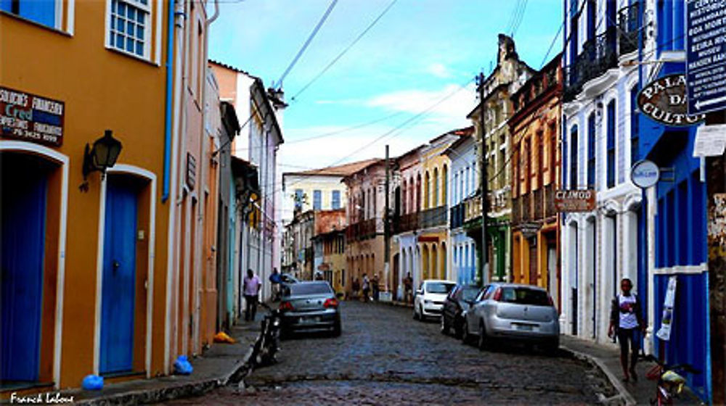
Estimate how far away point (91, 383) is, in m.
12.70
